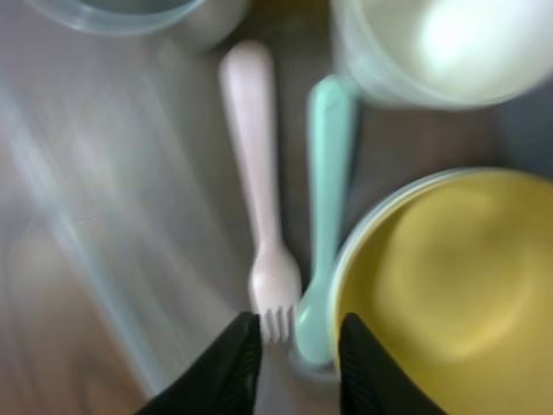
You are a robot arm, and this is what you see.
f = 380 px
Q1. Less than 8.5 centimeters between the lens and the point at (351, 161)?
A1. no

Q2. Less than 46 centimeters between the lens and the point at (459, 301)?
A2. yes

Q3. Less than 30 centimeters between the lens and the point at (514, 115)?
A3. yes

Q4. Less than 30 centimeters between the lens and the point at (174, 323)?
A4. yes

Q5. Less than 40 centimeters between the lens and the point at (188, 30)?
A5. yes

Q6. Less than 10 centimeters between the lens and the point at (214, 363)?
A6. yes

